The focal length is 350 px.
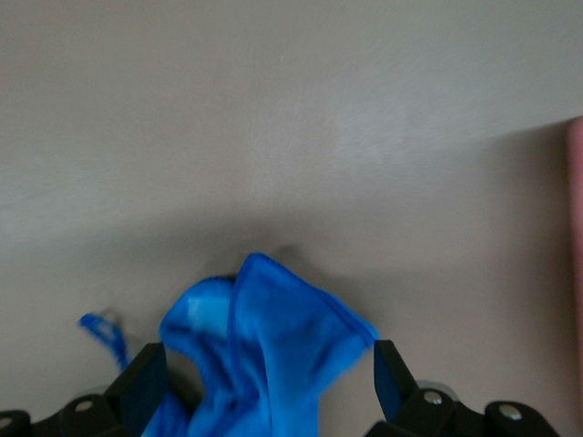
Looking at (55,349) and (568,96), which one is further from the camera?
(55,349)

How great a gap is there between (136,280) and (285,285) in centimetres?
9.7

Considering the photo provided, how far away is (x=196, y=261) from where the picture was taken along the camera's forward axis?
21.8cm

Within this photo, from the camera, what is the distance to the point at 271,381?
194 millimetres

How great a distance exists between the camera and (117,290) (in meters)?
0.222

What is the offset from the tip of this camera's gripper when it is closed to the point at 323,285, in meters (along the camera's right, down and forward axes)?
(0.029, -0.019, 0.054)

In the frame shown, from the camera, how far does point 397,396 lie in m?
0.115

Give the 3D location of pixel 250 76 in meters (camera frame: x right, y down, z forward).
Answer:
(-0.025, -0.083, 0.203)

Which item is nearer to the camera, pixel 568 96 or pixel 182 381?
pixel 568 96

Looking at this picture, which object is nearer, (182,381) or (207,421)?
(207,421)

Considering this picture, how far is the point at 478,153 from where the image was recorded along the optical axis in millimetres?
203

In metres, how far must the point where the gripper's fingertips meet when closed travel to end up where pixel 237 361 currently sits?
0.049

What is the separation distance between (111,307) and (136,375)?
4.66 inches

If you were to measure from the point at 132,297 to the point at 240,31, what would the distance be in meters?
0.174

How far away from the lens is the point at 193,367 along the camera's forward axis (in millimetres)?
227

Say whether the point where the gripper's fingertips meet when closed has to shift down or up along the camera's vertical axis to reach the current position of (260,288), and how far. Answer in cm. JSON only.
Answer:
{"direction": "up", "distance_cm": 2.1}

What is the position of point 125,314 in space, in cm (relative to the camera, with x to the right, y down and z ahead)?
(-10.8, 6.0, 22.3)

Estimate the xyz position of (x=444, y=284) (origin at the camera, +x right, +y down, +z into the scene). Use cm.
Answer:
(9.2, 3.9, 21.4)

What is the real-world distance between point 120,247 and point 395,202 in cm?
17.1

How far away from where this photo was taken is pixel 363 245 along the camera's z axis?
21.3cm

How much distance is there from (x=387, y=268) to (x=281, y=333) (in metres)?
0.074

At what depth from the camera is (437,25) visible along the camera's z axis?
196 millimetres

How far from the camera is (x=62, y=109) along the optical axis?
0.687ft

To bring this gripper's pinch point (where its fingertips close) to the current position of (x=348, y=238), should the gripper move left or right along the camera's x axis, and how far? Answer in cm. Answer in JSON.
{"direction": "right", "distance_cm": 4.4}

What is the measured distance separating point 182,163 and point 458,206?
166 millimetres
